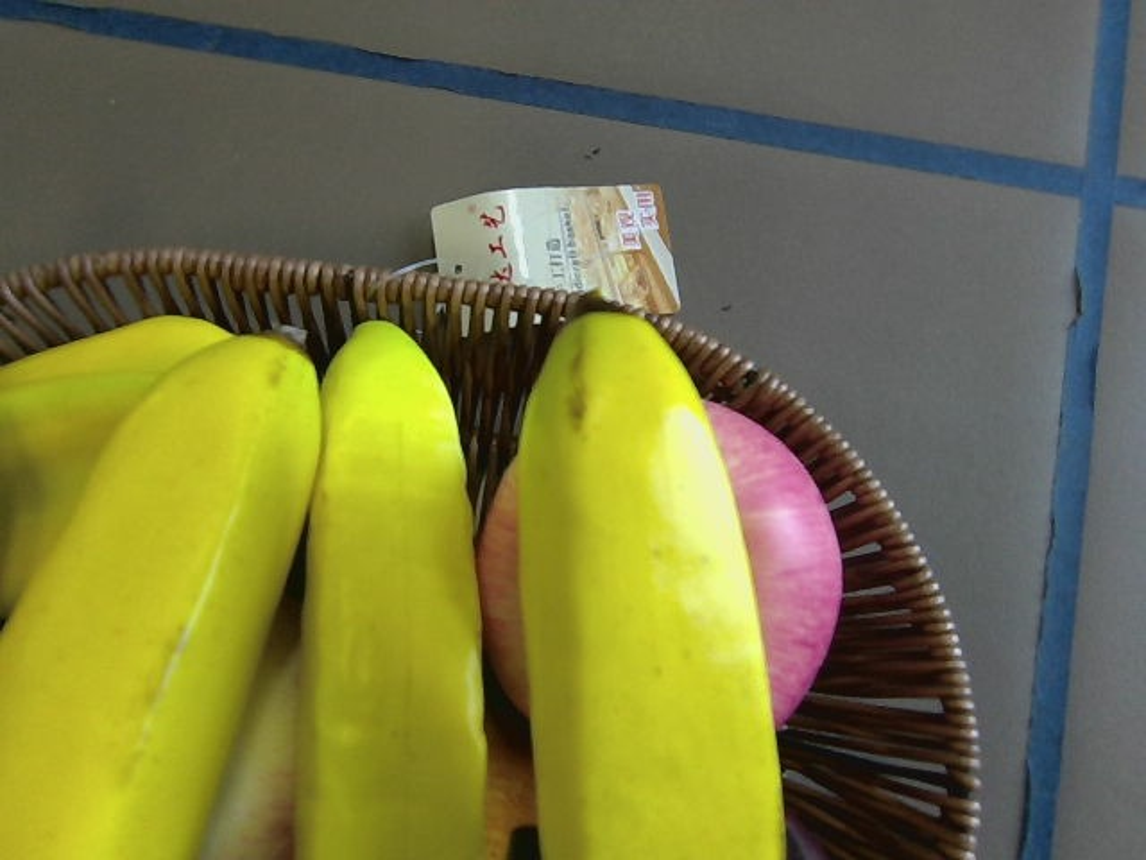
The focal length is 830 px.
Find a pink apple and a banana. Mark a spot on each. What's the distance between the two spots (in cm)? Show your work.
Pink apple: pixel (790, 536), depth ≈ 16.6 cm
Banana: pixel (654, 739), depth ≈ 10.3 cm
Gap in the image plane ≈ 3.7 cm
Depth gap = 16.6 - 10.3 = 6.3 cm
Straight-line distance = sqrt(gap in the image plane^2 + depth gap^2) = sqrt(3.7^2 + 6.3^2) = 7.3 cm
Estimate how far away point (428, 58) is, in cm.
26.8
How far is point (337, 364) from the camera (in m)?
0.183
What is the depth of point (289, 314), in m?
0.222
